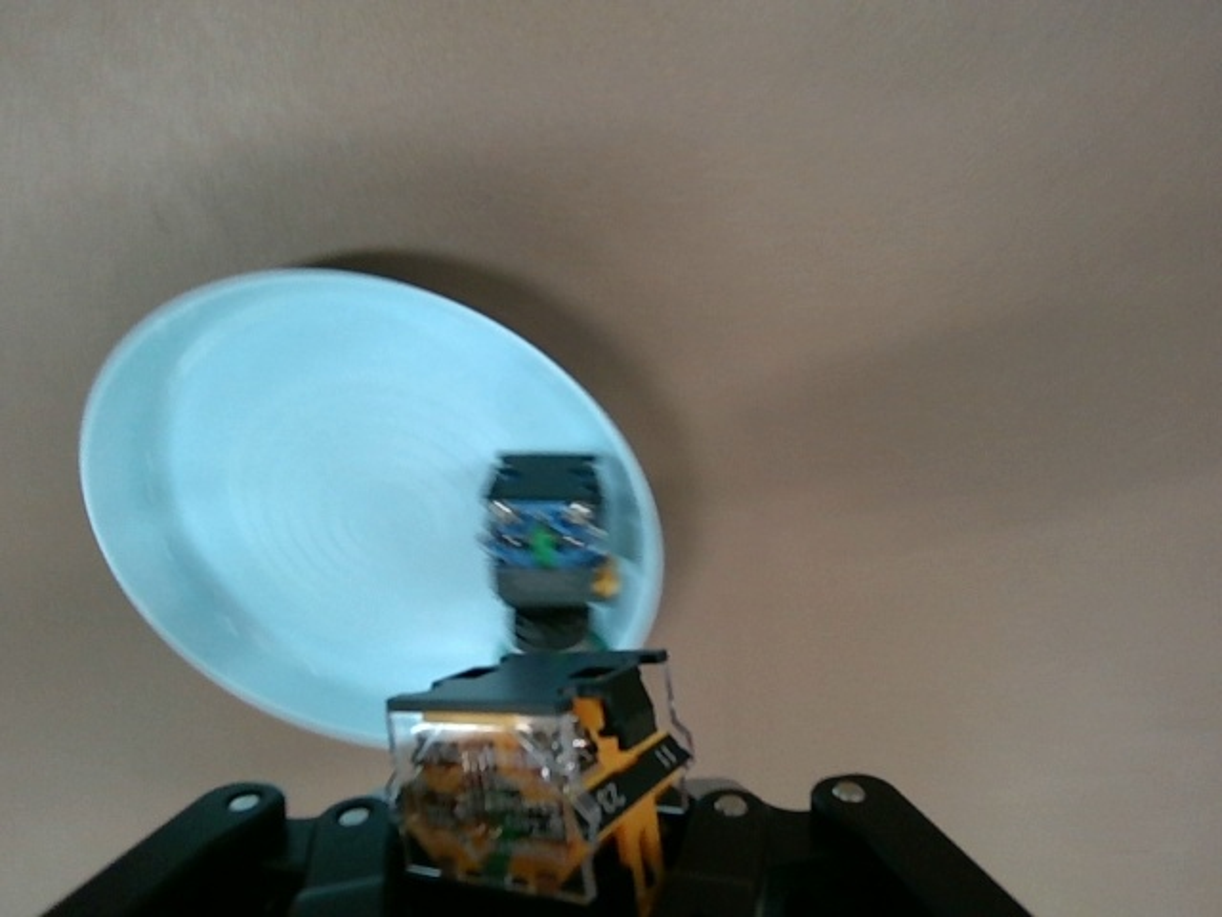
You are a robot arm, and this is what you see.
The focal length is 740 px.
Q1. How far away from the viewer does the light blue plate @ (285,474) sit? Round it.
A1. 25 cm

